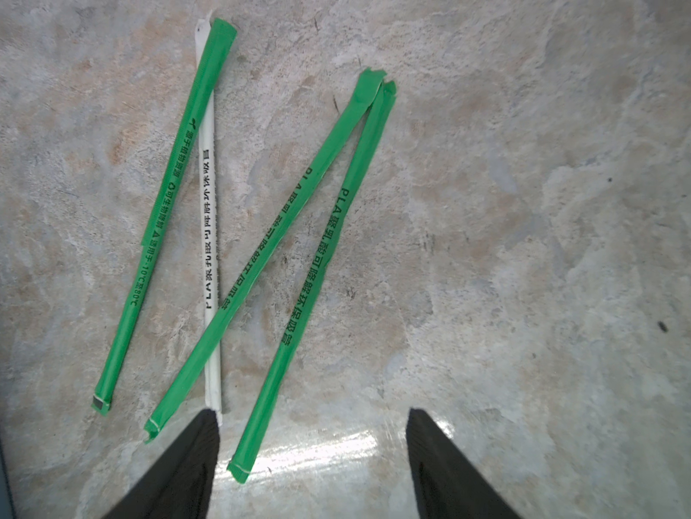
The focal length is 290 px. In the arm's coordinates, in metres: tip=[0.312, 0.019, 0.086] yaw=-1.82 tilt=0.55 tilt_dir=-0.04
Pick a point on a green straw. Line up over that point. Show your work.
Green straw: pixel (369, 81)
Where the gripper would land: (335, 363)
Offset right in the picture: about 0.019 m
Offset up in the picture: about 0.150 m
Picture right, in the arm's axes = (cos(yaw), sin(yaw)) = (cos(-1.82), sin(-1.82)) = (-0.247, -0.969)
Picture up, in the arm's axes = (-sin(yaw), cos(yaw)) = (0.969, -0.247)
Move = offset right * picture right + offset up * picture up = 0.019 * (-0.247, -0.969) + 0.150 * (0.969, -0.247) = (0.141, -0.055) m
Target = tip + move = (0.312, 0.019) + (0.141, -0.055) = (0.453, -0.036) m
Distance to move = sqrt(0.141^2 + (-0.055)^2) = 0.151 m
Lined up before moving (within 0.02 m)? 0.151 >= 0.02, so no
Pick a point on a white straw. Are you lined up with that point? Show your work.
White straw: pixel (202, 29)
Where the gripper would land: (335, 363)
Offset right in the picture: about -0.085 m
Offset up in the picture: about 0.193 m
Picture right, in the arm's axes = (cos(yaw), sin(yaw)) = (cos(-1.82), sin(-1.82)) = (-0.247, -0.969)
Picture up, in the arm's axes = (-sin(yaw), cos(yaw)) = (0.969, -0.247)
Move = offset right * picture right + offset up * picture up = -0.085 * (-0.247, -0.969) + 0.193 * (0.969, -0.247) = (0.208, 0.035) m
Target = tip + move = (0.312, 0.019) + (0.208, 0.035) = (0.520, 0.054) m
Distance to move = sqrt(0.208^2 + 0.035^2) = 0.211 m
Lined up (within 0.02 m)? 0.211 >= 0.02, so no
